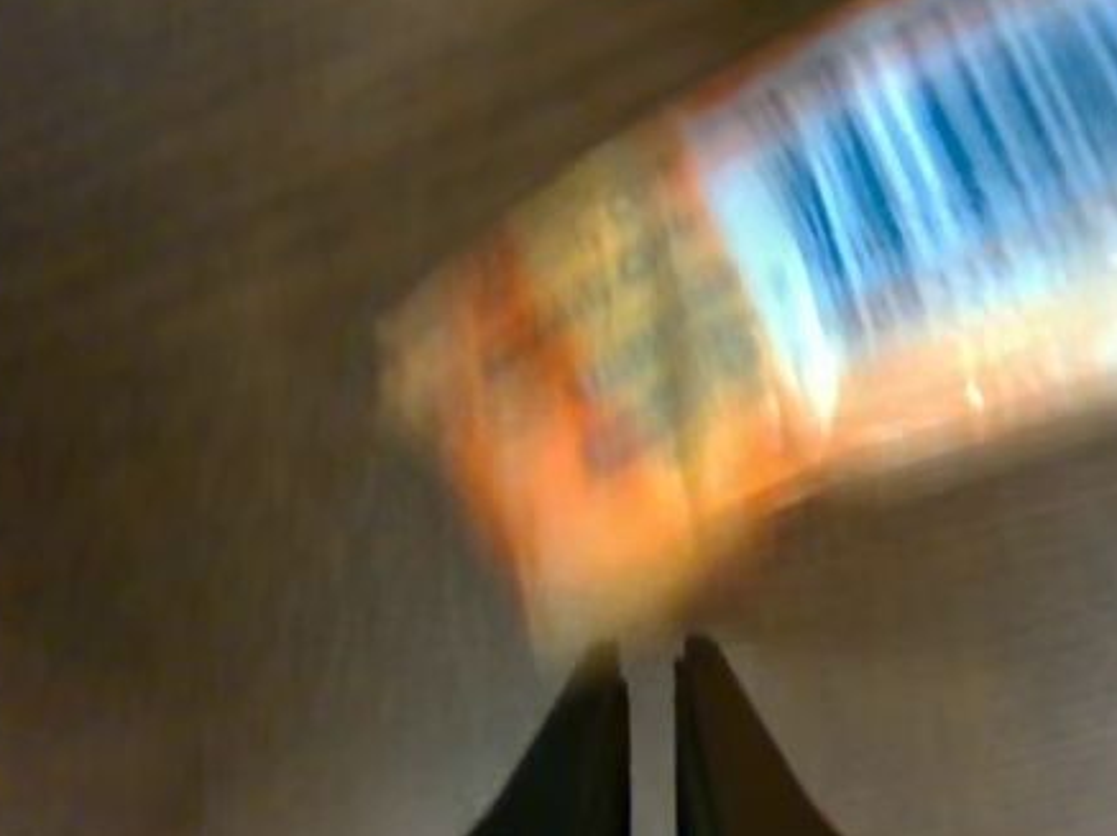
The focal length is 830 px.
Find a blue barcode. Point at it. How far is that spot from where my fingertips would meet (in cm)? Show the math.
Where the fingertips would meet: pixel (651, 682), depth ≈ 9.5 cm
Blue barcode: pixel (959, 144), depth ≈ 9.8 cm
Ahead = object depth - fingertip depth = 9.8 - 9.5 = 0.3 cm
Right of the fingertips ≈ 3.6 cm
Down from the fingertips ≈ -6.3 cm
Total distance = √(ahead² + right² + down²) = √(0.3² + 3.6² + (-6.3)²) = 7.3 cm
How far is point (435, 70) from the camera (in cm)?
11.1
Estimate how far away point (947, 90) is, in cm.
9.8
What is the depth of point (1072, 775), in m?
0.097
